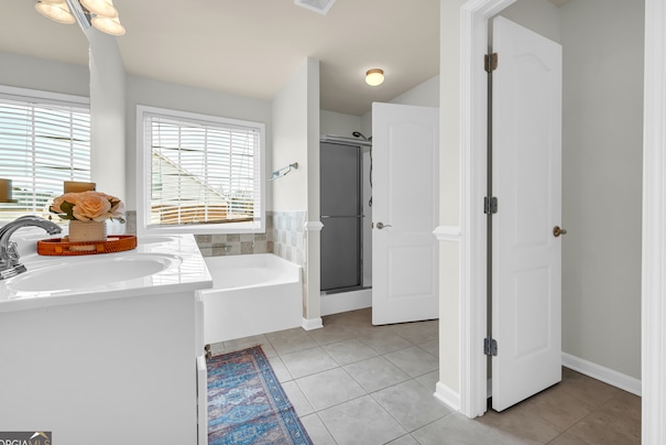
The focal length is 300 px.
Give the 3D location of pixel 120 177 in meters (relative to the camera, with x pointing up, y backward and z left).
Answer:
(0.39, -2.61, 1.85)

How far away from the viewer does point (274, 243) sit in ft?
11.8

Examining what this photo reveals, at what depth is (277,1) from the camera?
1.93 m

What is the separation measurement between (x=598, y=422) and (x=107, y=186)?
297cm

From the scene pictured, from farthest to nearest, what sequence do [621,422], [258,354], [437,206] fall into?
1. [437,206]
2. [258,354]
3. [621,422]

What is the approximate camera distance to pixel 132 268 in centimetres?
112

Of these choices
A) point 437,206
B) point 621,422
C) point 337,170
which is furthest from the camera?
point 337,170

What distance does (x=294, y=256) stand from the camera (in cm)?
301

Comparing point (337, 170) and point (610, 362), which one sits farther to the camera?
point (337, 170)

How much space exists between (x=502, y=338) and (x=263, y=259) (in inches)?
105

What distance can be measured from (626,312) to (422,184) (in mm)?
1615

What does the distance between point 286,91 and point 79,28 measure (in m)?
2.03

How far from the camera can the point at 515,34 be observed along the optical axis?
1.53m

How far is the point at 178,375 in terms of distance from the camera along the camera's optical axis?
0.75 m

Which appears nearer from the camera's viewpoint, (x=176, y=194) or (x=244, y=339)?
(x=244, y=339)

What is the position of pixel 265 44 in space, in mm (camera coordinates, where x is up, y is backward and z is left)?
(1451, -2438, 549)

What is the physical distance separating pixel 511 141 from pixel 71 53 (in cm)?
199

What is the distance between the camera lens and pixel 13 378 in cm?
60

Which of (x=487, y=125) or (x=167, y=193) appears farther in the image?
(x=167, y=193)

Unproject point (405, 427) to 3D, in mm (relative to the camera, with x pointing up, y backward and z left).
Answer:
(-973, -1434, -344)

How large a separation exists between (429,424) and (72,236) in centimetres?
178

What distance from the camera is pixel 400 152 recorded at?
2.70 m

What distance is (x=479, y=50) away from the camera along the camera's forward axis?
1464mm
